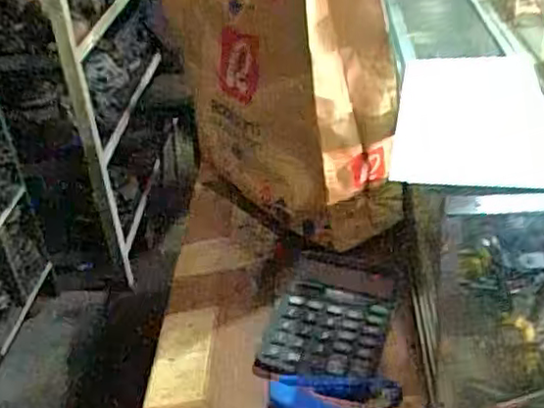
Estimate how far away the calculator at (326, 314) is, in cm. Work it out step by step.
Endpoints: (269, 314), (392, 314)
Actual span ≈ 12.8 cm
Span in pixels = 392 − 269 = 123 px
Focal length ≈ 670 px
Distance = focal length × actual span ÷ span in pixels = 670 × 12.8 ÷ 123 = 69.7 cm
